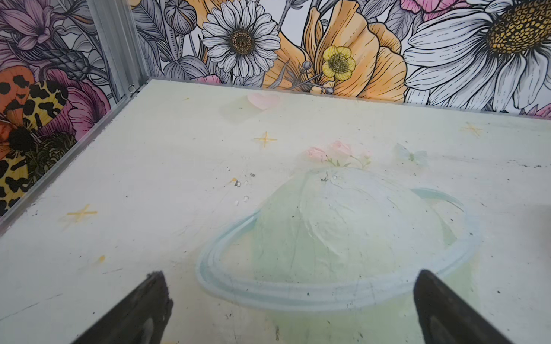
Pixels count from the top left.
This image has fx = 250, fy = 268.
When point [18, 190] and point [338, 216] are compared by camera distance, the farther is point [18, 190].
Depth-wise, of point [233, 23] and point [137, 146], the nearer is point [137, 146].
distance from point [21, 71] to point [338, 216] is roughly 14.7 inches
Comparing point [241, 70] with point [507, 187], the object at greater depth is point [241, 70].
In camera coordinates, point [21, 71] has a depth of 11.3 inches.
